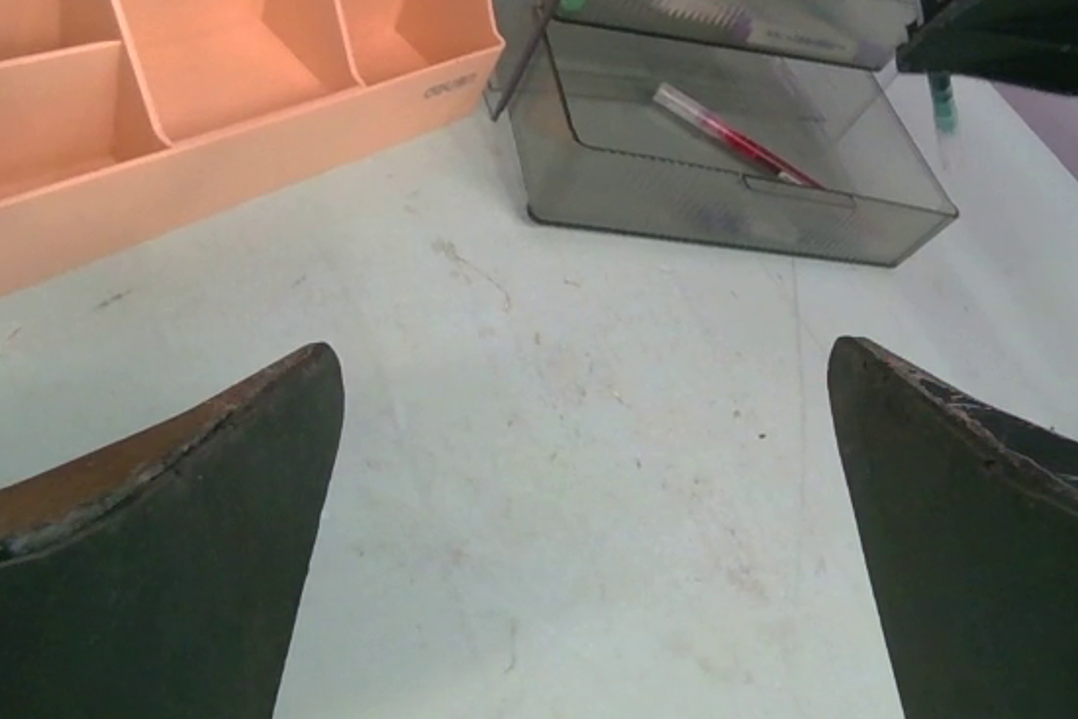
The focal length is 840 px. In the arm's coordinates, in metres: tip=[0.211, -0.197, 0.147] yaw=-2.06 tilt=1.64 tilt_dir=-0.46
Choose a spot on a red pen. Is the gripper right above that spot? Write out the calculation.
Red pen: pixel (671, 98)
Where the gripper would land: (368, 628)
Offset right in the image ≈ 0.109 m
Offset up in the image ≈ 0.293 m
Image right, in the arm's axes = (cos(yaw), sin(yaw)) = (cos(-2.06), sin(-2.06)) = (-0.470, -0.883)
Image up, in the arm's axes = (-sin(yaw), cos(yaw)) = (0.883, -0.470)
Move = offset right × image right + offset up × image up = 0.109 × (-0.470, -0.883) + 0.293 × (0.883, -0.470) = (0.207, -0.234) m
New position = tip + move = (0.211, -0.197) + (0.207, -0.234) = (0.418, -0.431) m
Length of the move = √(0.207² + (-0.234)²) = 0.312 m
Lined up (within 0.02 m)? 0.312 ≥ 0.02, so no
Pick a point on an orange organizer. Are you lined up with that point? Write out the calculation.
Orange organizer: pixel (65, 65)
Where the gripper would land: (368, 628)
Offset right in the image ≈ -0.128 m
Offset up in the image ≈ 0.120 m
Image right, in the arm's axes = (cos(yaw), sin(yaw)) = (cos(-2.06), sin(-2.06)) = (-0.470, -0.883)
Image up, in the arm's axes = (-sin(yaw), cos(yaw)) = (0.883, -0.470)
Move = offset right × image right + offset up × image up = -0.128 × (-0.470, -0.883) + 0.120 × (0.883, -0.470) = (0.166, 0.057) m
New position = tip + move = (0.211, -0.197) + (0.166, 0.057) = (0.377, -0.140) m
Length of the move = √(0.166² + 0.057²) = 0.176 m
Lined up (within 0.02 m)? 0.176 ≥ 0.02, so no
